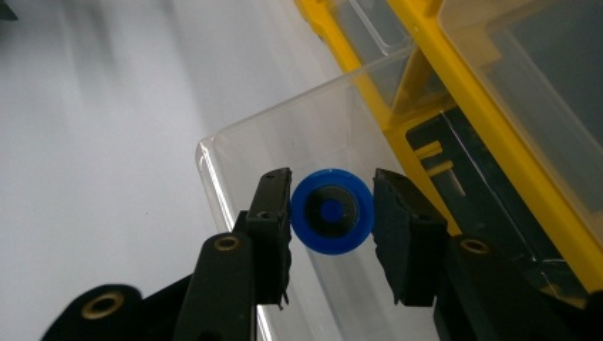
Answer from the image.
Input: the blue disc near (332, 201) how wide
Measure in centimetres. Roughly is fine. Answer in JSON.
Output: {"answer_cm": 2}
